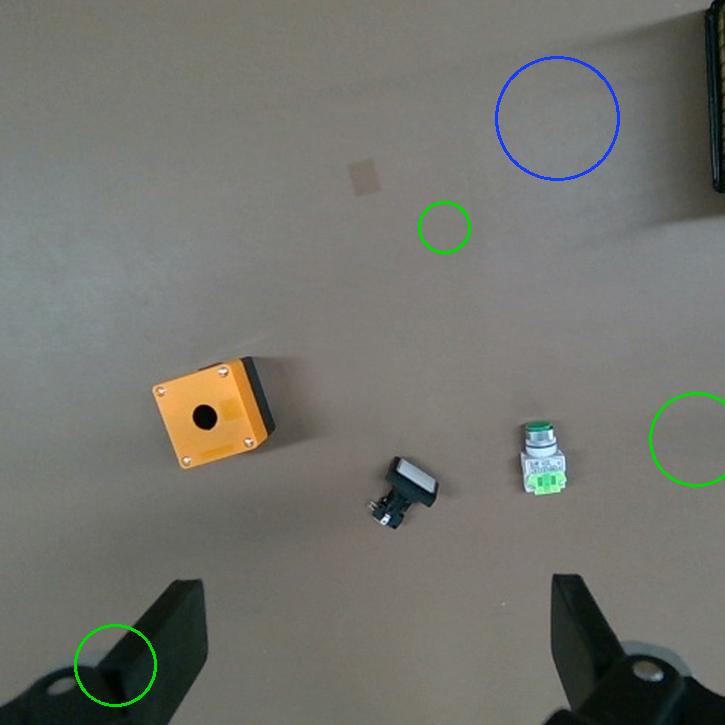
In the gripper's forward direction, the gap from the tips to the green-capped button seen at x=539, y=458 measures 14.5 inches.
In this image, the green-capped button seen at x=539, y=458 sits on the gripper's right.
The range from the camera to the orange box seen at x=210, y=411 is 19.8 inches.
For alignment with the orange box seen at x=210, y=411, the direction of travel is left.
